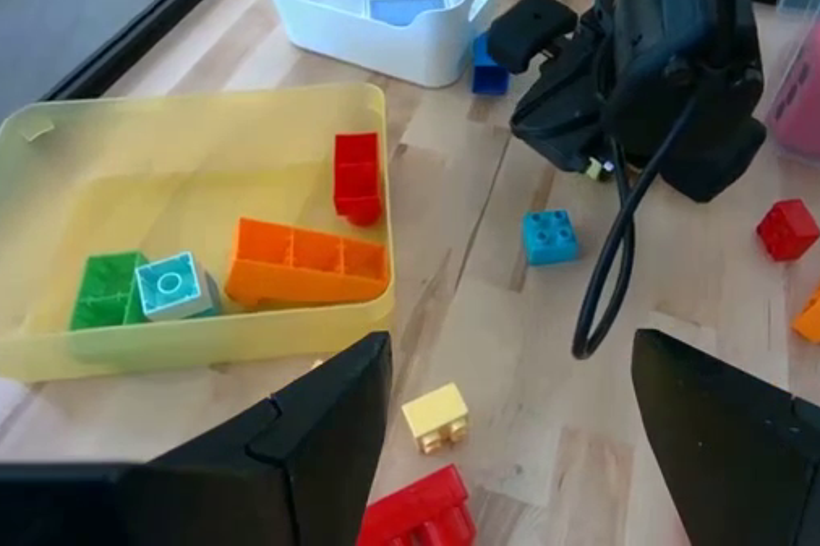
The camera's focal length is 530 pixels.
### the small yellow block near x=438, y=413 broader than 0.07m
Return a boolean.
False

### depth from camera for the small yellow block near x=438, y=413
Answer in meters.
0.283m.

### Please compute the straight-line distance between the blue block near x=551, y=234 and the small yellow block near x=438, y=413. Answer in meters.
0.151m.

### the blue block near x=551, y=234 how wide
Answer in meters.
0.037m.

